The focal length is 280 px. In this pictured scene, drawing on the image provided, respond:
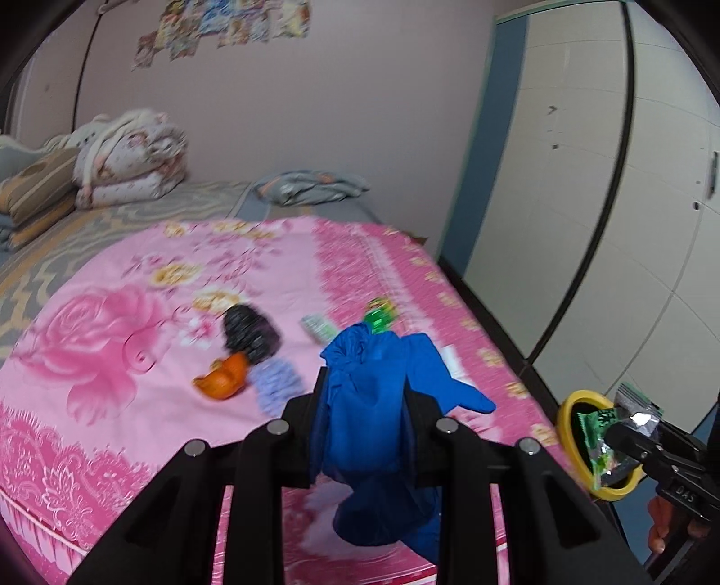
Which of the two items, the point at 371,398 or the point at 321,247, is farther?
the point at 321,247

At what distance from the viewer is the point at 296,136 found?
4.581 ft

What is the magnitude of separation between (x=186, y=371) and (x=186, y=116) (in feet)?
5.755

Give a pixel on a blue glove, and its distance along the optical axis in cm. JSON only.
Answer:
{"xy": [374, 405], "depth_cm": 9.0}

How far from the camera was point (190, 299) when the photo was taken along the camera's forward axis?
15.70 inches

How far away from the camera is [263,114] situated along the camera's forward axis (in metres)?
1.276

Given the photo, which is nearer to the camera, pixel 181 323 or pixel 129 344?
pixel 129 344

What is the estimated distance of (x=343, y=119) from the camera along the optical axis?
137.3cm

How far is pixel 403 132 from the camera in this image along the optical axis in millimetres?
1459

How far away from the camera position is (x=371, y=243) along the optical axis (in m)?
0.733

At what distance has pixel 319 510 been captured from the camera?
0.186m

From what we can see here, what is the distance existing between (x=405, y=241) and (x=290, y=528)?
79.6 centimetres

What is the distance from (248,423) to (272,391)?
0.048 metres

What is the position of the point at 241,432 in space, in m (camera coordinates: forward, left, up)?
(0.242, 0.121, -0.128)

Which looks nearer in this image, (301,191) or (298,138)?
(301,191)

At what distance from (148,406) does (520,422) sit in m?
0.476

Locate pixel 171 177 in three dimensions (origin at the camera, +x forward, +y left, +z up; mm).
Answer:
(1162, 1063, 722)

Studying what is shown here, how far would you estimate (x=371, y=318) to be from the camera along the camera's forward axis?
0.396 m
